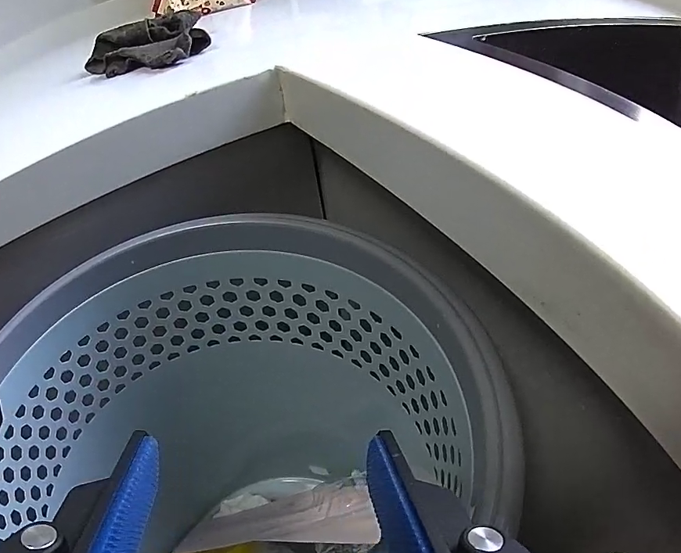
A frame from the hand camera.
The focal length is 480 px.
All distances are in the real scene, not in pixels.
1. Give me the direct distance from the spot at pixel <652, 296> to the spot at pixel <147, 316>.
0.266 metres
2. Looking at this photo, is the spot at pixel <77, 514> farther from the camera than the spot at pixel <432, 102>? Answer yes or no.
no
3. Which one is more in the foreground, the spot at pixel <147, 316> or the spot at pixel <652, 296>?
the spot at pixel <652, 296>
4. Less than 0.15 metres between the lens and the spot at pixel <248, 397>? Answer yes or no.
no
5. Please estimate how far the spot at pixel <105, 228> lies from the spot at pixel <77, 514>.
0.221 metres
